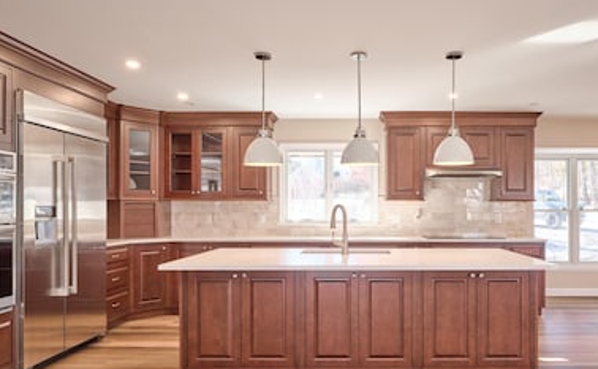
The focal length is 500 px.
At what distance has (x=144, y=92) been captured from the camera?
515 centimetres

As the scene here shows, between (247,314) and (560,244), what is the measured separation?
201 inches

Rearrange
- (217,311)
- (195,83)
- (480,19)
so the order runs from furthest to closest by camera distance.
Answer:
(195,83), (217,311), (480,19)

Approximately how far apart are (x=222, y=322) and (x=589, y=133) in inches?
203

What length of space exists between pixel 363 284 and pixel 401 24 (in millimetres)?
1713

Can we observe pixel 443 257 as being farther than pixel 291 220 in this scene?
No

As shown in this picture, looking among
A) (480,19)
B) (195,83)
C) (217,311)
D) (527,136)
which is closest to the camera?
(480,19)

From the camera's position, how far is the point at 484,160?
5.67 meters

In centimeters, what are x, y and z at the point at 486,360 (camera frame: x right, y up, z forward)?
(128, -120, 325)

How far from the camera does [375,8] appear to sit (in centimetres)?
283

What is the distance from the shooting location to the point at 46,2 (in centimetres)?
297

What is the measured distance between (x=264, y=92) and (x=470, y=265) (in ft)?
9.11

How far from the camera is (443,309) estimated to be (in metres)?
3.31

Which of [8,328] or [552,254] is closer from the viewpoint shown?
[8,328]

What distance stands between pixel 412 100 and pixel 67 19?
10.7ft

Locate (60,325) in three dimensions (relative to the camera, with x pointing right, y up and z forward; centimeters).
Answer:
(-185, -111, 413)

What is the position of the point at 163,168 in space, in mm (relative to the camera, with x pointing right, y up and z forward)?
(-1593, 186, 6191)

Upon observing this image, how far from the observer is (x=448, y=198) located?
609 cm

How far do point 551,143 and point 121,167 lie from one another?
517cm

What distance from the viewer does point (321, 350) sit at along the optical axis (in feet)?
11.2

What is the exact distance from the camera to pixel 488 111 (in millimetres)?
5637

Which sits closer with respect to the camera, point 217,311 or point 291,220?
point 217,311

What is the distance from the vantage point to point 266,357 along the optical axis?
345 cm
